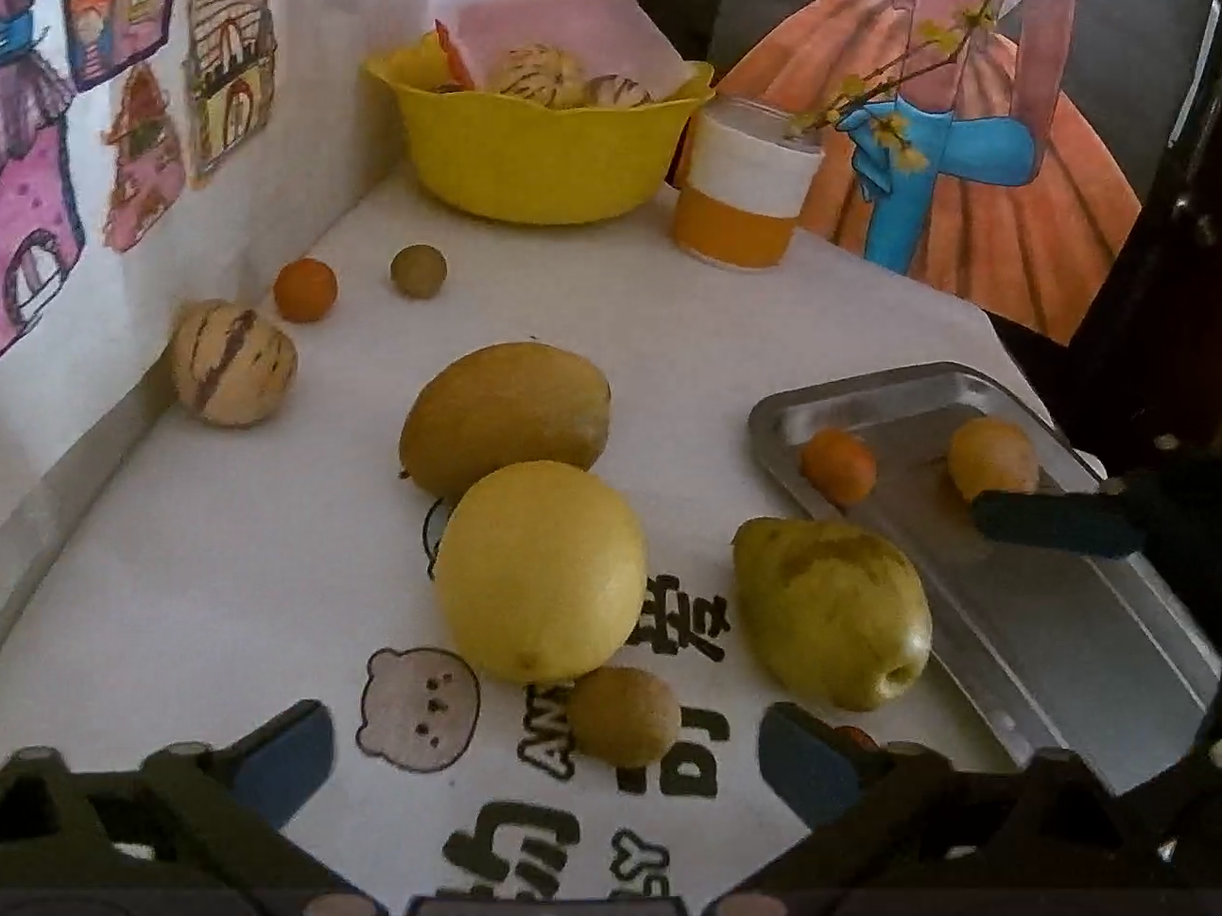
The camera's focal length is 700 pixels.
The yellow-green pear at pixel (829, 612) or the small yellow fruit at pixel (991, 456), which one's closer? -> Closer: the yellow-green pear
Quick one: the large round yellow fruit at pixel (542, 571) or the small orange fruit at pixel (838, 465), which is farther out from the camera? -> Looks like the small orange fruit.
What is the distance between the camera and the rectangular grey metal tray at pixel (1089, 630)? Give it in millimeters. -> 242 millimeters.
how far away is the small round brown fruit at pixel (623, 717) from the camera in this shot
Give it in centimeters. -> Maybe 17.1 centimeters.
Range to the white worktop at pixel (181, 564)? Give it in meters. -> It's roughly 0.199 meters from the lens.
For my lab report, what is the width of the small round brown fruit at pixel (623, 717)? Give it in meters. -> About 0.030 meters, judging by the image.
